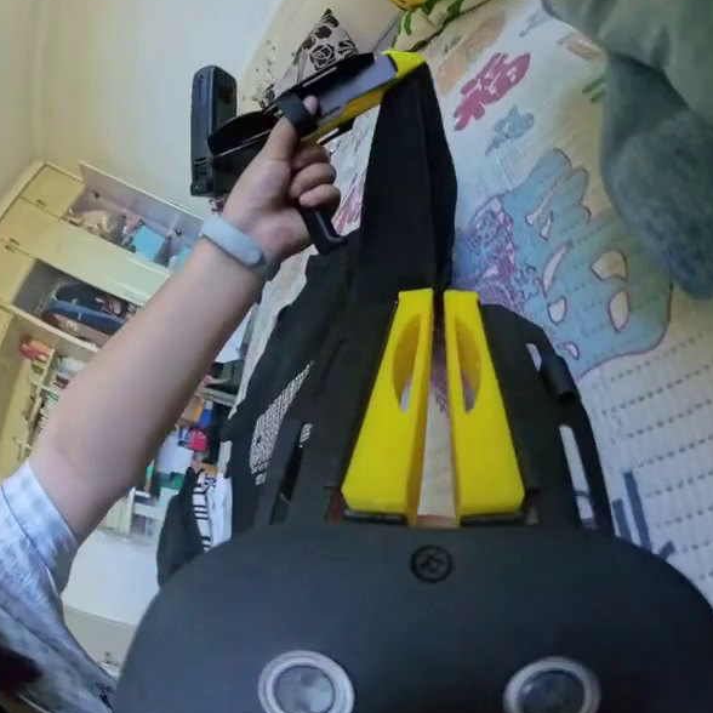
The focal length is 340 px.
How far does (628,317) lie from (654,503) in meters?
0.09

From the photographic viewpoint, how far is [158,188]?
7.922ft

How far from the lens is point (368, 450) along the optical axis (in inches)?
2.87

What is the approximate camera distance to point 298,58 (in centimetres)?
124.3

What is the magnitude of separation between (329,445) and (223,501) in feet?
3.25

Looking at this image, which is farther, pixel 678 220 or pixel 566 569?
pixel 678 220

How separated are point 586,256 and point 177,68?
2600mm

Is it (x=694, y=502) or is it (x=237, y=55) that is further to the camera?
(x=237, y=55)

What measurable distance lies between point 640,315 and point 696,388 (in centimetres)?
4.3

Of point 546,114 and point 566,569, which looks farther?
point 546,114

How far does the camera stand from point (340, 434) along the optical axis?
0.252ft

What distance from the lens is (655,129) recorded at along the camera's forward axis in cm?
7.6

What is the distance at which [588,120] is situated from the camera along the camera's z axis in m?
0.16

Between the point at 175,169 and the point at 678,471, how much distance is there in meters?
3.04

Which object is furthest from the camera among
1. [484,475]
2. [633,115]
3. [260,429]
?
[260,429]

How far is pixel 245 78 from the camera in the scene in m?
1.55

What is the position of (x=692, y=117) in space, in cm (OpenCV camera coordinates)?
(11.4, -8.1, 5.7)

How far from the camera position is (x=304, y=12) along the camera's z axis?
1.16m

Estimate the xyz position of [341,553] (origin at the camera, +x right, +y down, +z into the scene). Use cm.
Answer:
(-0.4, 3.3, 5.3)

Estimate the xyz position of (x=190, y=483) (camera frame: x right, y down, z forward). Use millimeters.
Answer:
(-484, 367, 917)

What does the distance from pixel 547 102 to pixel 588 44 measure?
0.255 feet

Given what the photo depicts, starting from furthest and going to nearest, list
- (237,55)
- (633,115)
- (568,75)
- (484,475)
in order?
(237,55) > (568,75) > (633,115) > (484,475)

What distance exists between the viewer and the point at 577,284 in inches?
5.91
